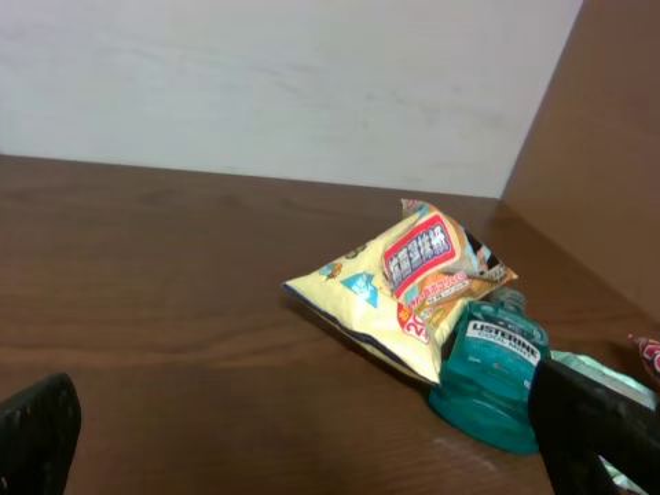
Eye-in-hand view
<question>How far does the spot at pixel (116, 318) lie from the point of view of this shot?</question>
<answer>33.0 centimetres.</answer>
<question>I'd like the distance from the camera to the spot at pixel (476, 279).</question>
<answer>41.9 centimetres.</answer>
<question>Looking from the camera, how much further away is the spot at pixel (13, 233) than the spot at pixel (607, 418)?</question>
<answer>31.1 centimetres.</answer>
<question>What's the depth to the spot at pixel (509, 239)?</question>
<answer>63.5 centimetres.</answer>
